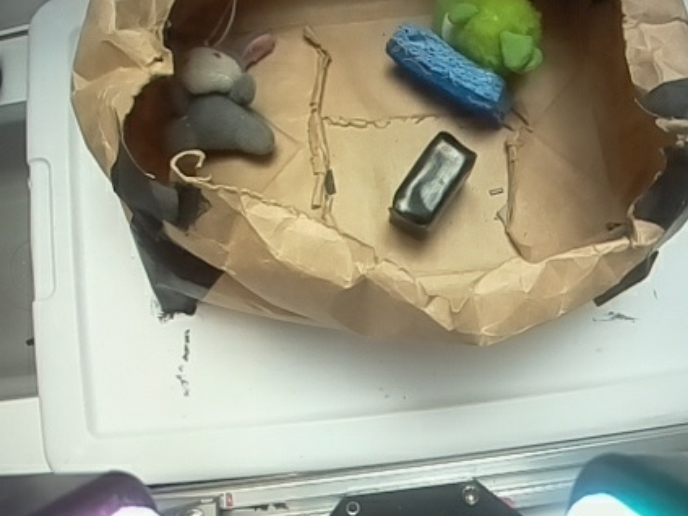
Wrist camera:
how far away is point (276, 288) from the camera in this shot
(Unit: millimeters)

approx. 195 mm

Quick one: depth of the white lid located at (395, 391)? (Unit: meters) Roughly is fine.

approx. 0.28 m

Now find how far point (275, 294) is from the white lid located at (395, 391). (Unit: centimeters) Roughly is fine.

approx. 11 cm

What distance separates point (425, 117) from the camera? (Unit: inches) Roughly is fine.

approx. 12 in

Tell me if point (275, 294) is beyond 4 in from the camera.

yes

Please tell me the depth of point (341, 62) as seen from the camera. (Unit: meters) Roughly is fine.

approx. 0.32 m

